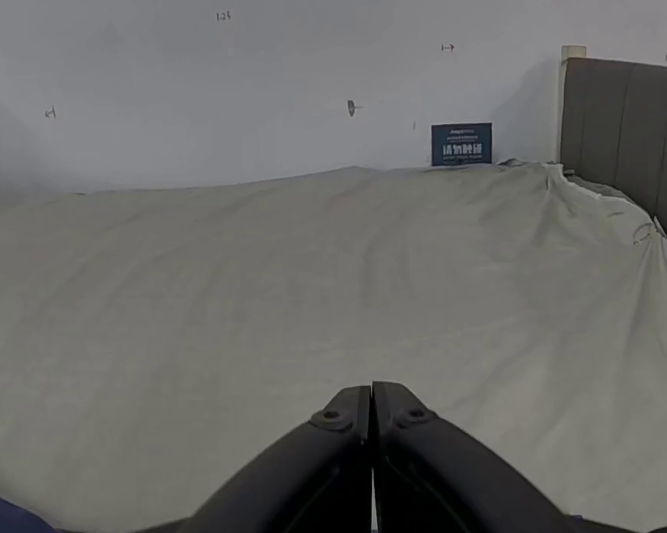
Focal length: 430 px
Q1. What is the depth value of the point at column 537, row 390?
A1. The camera is 16 inches from the point at column 537, row 390.

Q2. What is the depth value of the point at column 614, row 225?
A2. The camera is 25 inches from the point at column 614, row 225.

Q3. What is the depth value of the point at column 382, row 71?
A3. The camera is 42 inches from the point at column 382, row 71.

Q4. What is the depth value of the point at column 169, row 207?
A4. The camera is 40 inches from the point at column 169, row 207.

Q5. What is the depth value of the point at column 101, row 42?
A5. The camera is 42 inches from the point at column 101, row 42.

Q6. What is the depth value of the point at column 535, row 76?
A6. The camera is 41 inches from the point at column 535, row 76.

